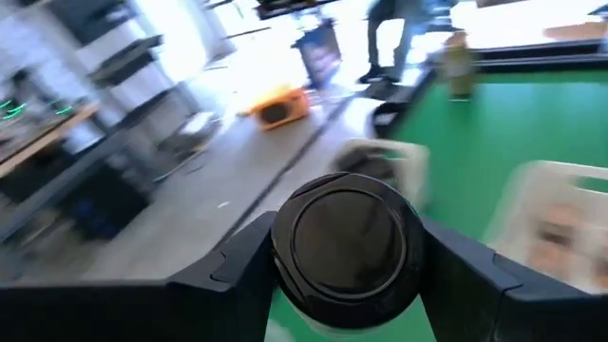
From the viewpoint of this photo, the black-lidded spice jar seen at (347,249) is 0.084 meters away.
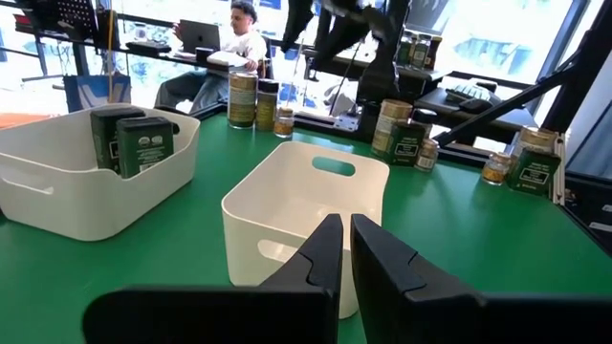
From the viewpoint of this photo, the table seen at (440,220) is 0.447 meters away.
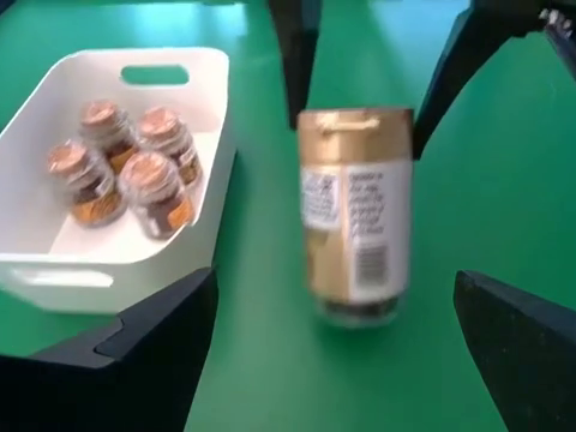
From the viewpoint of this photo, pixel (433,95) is 0.179 meters away.
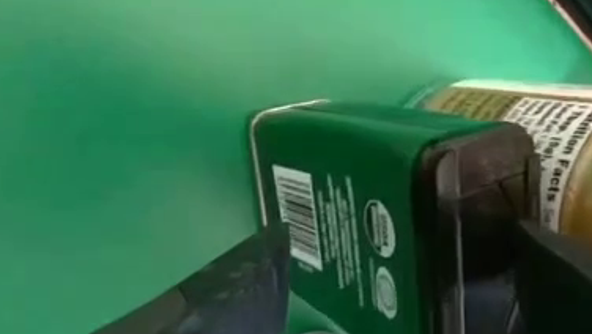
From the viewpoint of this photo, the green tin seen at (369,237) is 0.111 meters away.
